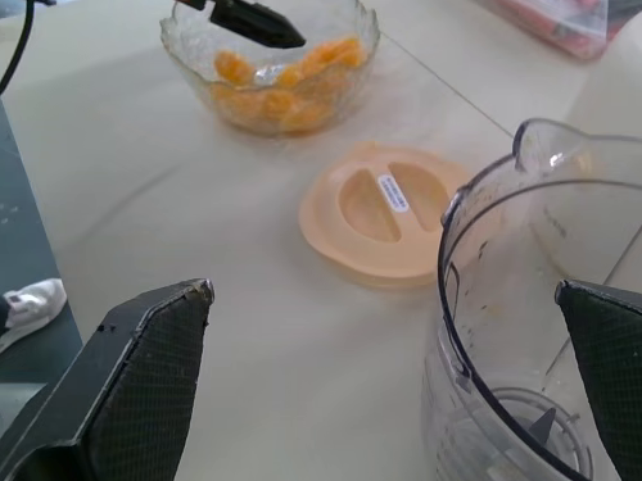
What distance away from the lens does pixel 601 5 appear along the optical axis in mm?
473

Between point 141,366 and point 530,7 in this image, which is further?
point 530,7

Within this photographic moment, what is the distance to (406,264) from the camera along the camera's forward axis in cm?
32.7

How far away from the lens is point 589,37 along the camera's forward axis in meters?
0.486

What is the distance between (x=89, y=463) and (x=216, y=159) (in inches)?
14.91

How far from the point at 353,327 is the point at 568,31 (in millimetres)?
392

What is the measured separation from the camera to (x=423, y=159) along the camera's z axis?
38.7 centimetres

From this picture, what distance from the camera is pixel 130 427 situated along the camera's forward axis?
0.064 meters

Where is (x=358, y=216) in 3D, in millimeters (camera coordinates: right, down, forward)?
(27, -17, 356)

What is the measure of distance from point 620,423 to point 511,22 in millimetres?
547

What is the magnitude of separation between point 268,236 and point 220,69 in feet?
0.555

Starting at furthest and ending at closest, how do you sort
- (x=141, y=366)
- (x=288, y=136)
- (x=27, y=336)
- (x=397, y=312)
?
(x=27, y=336) → (x=288, y=136) → (x=397, y=312) → (x=141, y=366)

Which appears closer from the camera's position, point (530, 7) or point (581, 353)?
point (581, 353)

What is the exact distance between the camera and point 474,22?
0.537m

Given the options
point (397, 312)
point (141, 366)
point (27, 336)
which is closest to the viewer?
point (141, 366)

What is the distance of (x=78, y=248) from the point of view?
1.220 feet

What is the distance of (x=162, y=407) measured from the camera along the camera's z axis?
0.073m

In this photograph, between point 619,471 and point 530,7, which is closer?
point 619,471

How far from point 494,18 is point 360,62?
21.4 cm

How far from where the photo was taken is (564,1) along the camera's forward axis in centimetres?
49.7

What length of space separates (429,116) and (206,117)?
0.640 ft

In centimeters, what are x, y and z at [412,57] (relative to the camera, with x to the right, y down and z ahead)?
(9.1, -18.1, 50.3)

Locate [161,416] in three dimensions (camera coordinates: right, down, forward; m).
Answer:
(-0.023, 0.025, 0.073)
